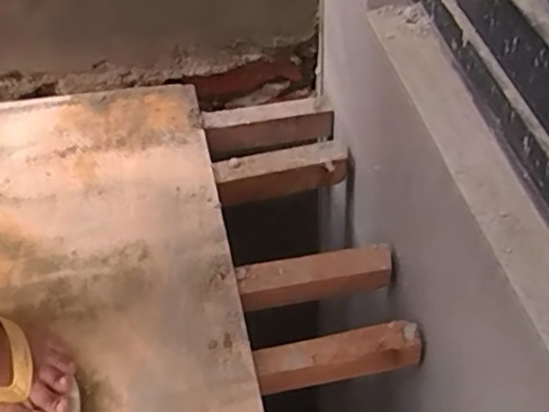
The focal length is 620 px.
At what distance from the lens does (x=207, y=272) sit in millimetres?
726

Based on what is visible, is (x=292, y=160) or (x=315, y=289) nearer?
(x=315, y=289)

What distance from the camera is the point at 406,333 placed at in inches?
27.10

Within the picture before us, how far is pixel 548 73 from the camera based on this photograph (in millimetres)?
468

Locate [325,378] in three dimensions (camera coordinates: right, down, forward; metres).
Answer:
(0.057, 0.195, 0.700)

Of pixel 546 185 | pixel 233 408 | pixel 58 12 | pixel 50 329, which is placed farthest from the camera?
pixel 58 12

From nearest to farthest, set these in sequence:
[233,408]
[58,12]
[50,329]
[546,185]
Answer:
[546,185] < [233,408] < [50,329] < [58,12]

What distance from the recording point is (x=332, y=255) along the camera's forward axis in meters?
0.74

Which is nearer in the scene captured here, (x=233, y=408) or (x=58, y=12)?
(x=233, y=408)

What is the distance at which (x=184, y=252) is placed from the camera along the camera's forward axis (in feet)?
2.45

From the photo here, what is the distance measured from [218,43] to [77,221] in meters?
0.32

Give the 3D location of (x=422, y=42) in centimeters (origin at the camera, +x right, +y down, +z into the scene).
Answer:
(15.3, -16.8, 63.7)

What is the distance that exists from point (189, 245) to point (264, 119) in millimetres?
256

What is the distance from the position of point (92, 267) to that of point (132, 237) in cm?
5.9

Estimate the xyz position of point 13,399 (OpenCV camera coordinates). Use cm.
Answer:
(-24.9, 18.4, 60.0)

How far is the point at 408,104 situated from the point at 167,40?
0.41 meters

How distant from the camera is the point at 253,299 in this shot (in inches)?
29.58

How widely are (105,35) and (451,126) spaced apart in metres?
0.52

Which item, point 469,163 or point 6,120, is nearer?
point 469,163

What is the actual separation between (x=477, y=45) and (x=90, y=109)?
0.55 metres

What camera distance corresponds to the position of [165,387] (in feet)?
2.12

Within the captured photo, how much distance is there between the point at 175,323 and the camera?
2.264 ft

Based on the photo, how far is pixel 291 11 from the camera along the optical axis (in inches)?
34.12
